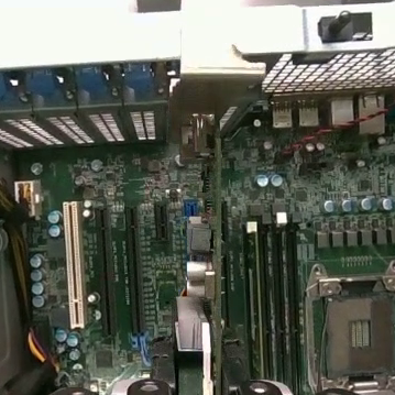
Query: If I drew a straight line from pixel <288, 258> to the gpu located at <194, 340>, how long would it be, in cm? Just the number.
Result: 17.8
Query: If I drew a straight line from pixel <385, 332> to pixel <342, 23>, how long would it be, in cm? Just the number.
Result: 23.2
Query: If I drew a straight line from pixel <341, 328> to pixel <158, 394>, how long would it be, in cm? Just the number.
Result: 23.7
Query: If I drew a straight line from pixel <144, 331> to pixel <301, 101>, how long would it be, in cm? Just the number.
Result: 18.8
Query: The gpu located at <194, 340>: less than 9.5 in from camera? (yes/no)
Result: yes
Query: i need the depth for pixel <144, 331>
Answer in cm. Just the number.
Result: 29.4
